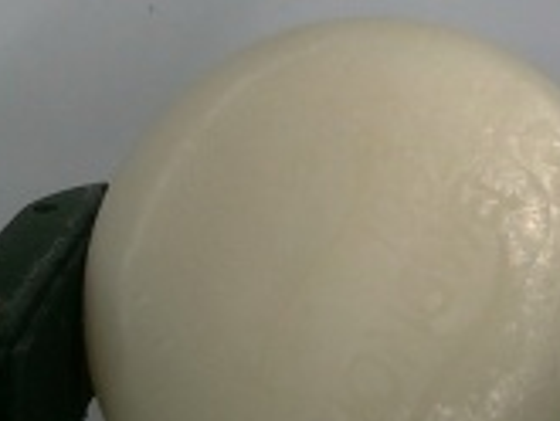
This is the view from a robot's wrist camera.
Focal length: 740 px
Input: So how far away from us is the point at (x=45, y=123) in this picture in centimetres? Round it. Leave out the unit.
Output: 14
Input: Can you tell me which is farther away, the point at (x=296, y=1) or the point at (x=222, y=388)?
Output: point at (x=296, y=1)
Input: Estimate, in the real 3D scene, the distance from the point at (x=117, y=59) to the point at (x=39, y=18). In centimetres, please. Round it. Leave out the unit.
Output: 2
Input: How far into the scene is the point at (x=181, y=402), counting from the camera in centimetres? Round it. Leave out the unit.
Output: 7
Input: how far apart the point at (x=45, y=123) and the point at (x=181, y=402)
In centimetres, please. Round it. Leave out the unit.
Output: 9
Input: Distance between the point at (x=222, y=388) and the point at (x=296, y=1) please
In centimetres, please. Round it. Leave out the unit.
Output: 10
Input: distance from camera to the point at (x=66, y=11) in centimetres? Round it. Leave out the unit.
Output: 15
